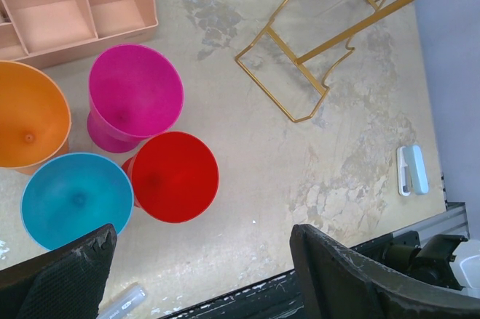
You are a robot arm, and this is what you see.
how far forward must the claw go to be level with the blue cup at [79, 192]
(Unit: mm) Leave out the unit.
137

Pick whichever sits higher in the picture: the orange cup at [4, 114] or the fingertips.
The orange cup at [4, 114].

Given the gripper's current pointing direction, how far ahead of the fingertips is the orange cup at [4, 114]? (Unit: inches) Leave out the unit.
6.3

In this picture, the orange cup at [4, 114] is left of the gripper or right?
left

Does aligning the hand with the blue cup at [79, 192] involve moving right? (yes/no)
No.

